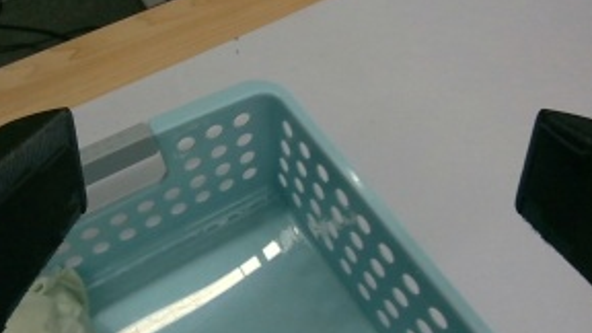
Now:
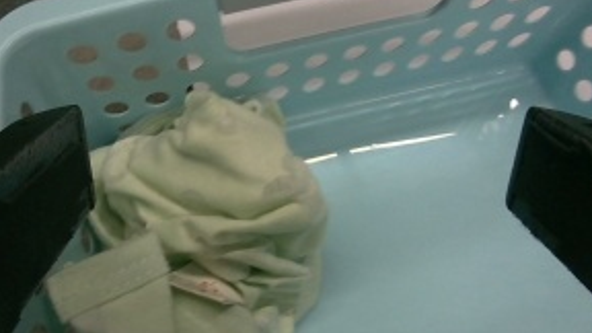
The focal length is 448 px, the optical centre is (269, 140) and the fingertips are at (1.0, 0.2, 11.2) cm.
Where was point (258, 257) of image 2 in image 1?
out of view
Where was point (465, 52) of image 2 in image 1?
[213, 192]
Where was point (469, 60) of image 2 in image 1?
[221, 195]
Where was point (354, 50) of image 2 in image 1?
[117, 218]
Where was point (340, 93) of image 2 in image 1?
[129, 245]
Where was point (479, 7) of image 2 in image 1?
[195, 167]
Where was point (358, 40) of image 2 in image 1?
[115, 211]
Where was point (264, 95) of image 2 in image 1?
[61, 267]
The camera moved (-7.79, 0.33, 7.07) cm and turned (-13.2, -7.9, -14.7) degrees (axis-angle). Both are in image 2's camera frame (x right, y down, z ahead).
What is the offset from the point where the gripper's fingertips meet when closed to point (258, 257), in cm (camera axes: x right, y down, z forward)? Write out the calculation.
Same point in image 1: out of view, so can't triangulate
Depth ~ 13.4 cm
Right of the camera = (x - centre x) * depth / focal length = (258 - 269) * 13.4 / 448 = -0.3 cm
Down from the camera = (y - centre y) * depth / focal length = (257 - 140) * 13.4 / 448 = 3.5 cm
From the fingertips = (right, down, depth) - fingertips = (-0.3, 3.5, 13.4) - (1.0, 0.2, 11.2) = (-1.3, 3.3, 2.2) cm
Between the fingers? no
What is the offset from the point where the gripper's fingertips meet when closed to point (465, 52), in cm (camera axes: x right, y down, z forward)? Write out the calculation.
Same point in image 1: (213, 192)
Lens distortion: small
Corrected for the turn = (213, 192) rotated by (13.2, 7.9, 14.7) degrees = (277, 81)
Shift in x = 277 - 465 = -188 px
Pixels from centre = 277 - 269 = 8 px
Depth = (focal length * move right - pixels from centre * move ahead) / shift = (448 * (-7.79) - 8 * 7.07) / (-188) = (-3489.92 - 56.56) / (-188) = -3546.48 / (-188) = 18.9 cm
Right of the camera = (x - centre x) * depth / focal length = (465 - 269) * 18.9 / 448 = 8.3 cm
Down from the camera = (y - centre y) * depth / focal length = (52 - 140) * 18.9 / 448 = -3.7 cm
From the fingertips = (right, down, depth) - fingertips = (8.3, -3.7, 18.9) - (1.0, 0.2, 11.2) = (7.3, -3.9, 7.7) cm
Between the fingers? no
